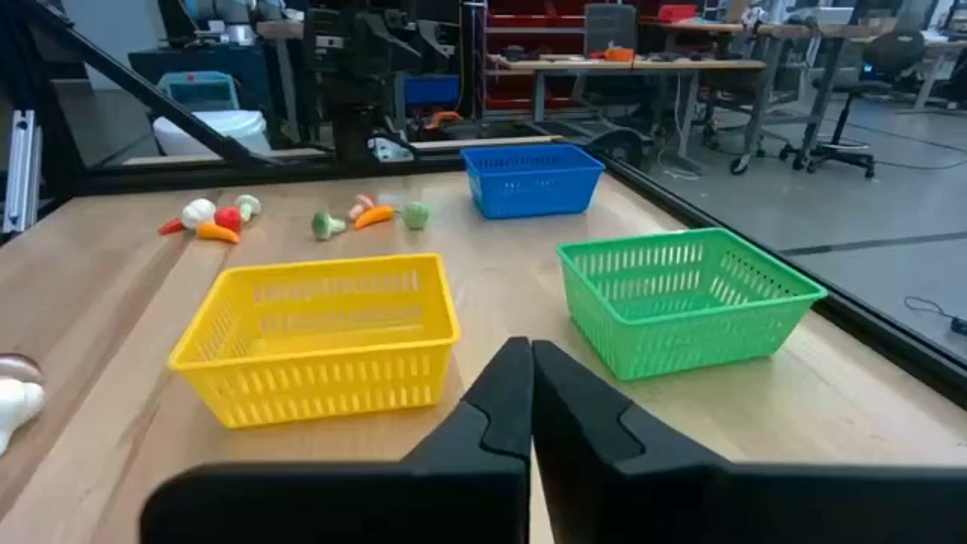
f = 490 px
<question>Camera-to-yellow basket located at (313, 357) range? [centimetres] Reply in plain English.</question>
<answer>The distance from the camera to the yellow basket comes out to 25.5 cm.</answer>
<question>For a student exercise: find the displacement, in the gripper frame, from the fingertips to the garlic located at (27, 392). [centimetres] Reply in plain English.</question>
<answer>Your fingertips get to the garlic located at (27, 392) if you move the hand 27.1 cm left, 10.3 cm down and 14.0 cm forward.</answer>
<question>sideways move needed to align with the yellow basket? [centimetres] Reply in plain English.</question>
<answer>The arm's lateral step to align the jaws with the yellow basket is 10.0 cm left.</answer>
